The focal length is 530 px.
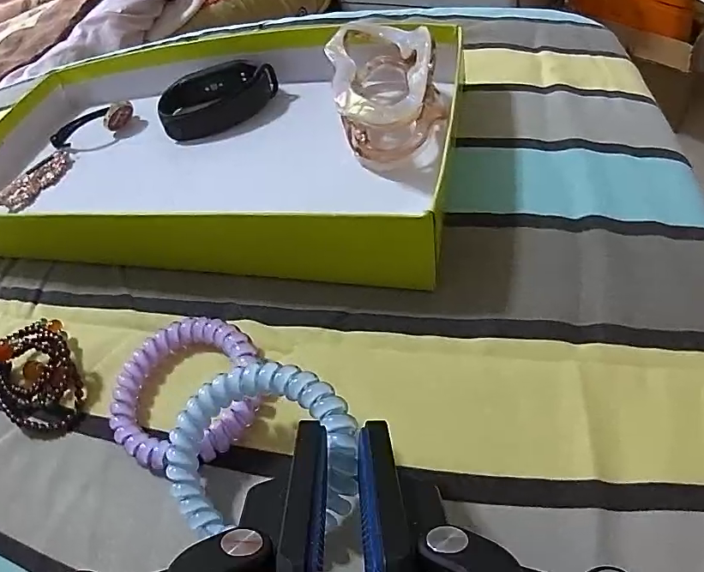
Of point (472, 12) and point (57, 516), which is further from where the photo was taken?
point (472, 12)

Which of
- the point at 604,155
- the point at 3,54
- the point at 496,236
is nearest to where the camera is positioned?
the point at 496,236

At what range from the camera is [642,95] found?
0.240 metres

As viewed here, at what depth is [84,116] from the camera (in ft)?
0.999

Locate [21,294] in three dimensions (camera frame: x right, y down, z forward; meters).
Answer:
(-0.151, 0.003, 0.209)

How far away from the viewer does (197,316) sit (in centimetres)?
18.4

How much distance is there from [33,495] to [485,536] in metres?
0.144

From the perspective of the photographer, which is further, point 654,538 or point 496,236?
point 496,236

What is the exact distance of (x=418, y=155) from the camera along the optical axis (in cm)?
20.8

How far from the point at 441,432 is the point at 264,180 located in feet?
0.451

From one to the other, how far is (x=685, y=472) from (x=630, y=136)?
16.1 cm

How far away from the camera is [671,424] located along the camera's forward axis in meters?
0.130

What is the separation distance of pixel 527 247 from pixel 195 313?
122 mm

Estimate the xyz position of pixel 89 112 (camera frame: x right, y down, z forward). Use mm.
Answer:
(-180, -122, 320)

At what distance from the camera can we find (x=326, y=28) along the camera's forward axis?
26.1 cm

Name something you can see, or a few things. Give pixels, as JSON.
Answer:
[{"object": "purple coil hair tie", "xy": [170, 387]}, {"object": "blue coil hair tie", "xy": [238, 425]}]

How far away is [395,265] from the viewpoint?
169 millimetres

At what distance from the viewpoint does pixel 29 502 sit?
0.142 m
